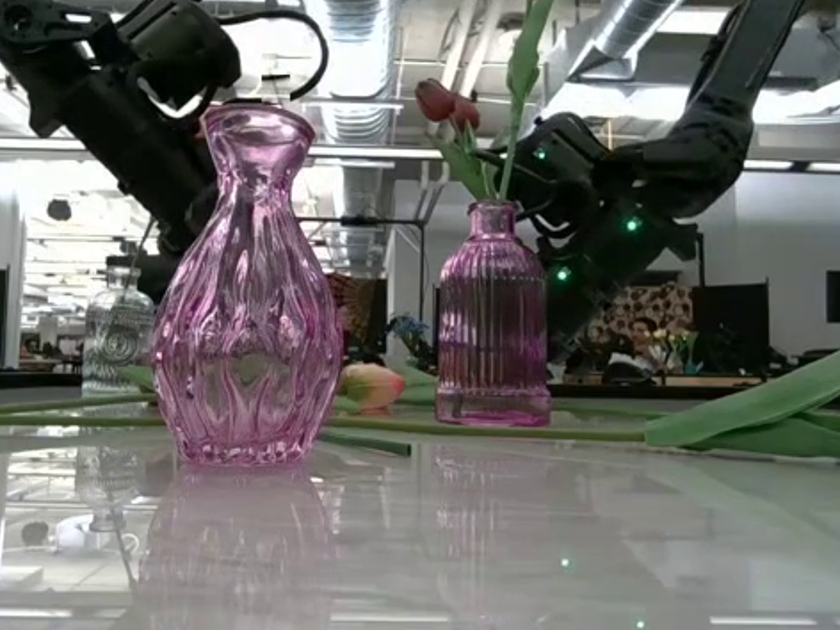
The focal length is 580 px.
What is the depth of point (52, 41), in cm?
40.4
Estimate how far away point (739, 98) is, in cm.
41.5
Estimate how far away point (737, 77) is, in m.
0.417
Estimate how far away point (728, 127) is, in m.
0.404
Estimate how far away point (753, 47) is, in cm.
41.6
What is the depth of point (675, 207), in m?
0.432
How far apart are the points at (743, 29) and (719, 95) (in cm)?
5.1
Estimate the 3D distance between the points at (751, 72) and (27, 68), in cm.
51.0
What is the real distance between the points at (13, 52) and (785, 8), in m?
0.540
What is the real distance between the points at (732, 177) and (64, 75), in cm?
48.1
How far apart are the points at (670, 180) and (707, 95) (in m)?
0.069
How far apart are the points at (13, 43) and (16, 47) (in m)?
0.004
